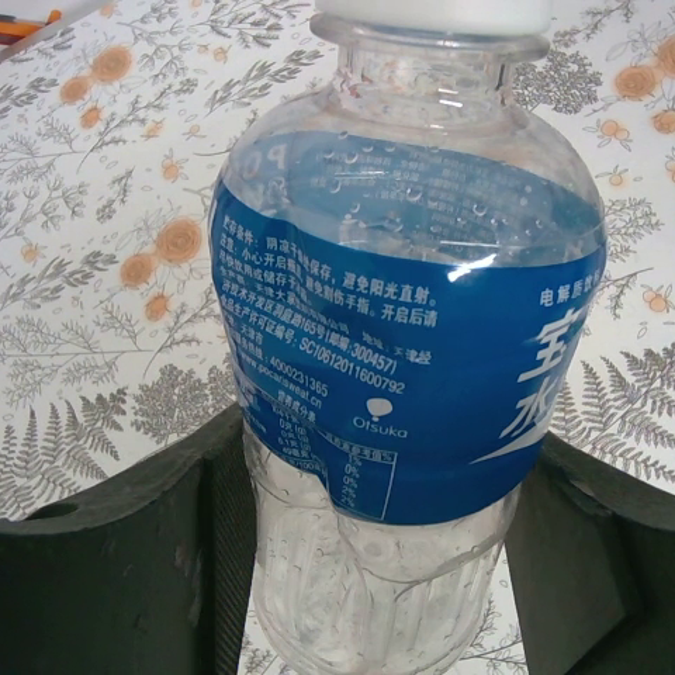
Q: How wide is the shiny blue label @ column 402, row 378, for grasping purposes?
A: 56 mm wide.
Q: In the actual world, the white cap @ column 450, row 21 is how far from the bottle @ column 409, row 232?
A: I'd say 32 mm.
Q: i need the depth for the bottle @ column 409, row 232
A: Depth: 74 mm.
